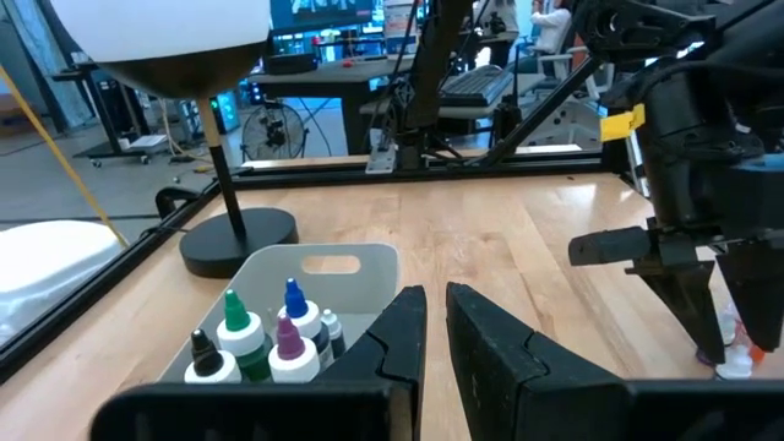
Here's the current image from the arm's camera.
Question: Would shifting the white cap @ (739, 363) a little to the right in the picture bring it closer to the bottle @ (243, 338) there?
Answer: No.

Question: If I nudge the bottle @ (243, 338) horizontally to increase its separation from the gripper, does it move right or left?
Answer: Left.

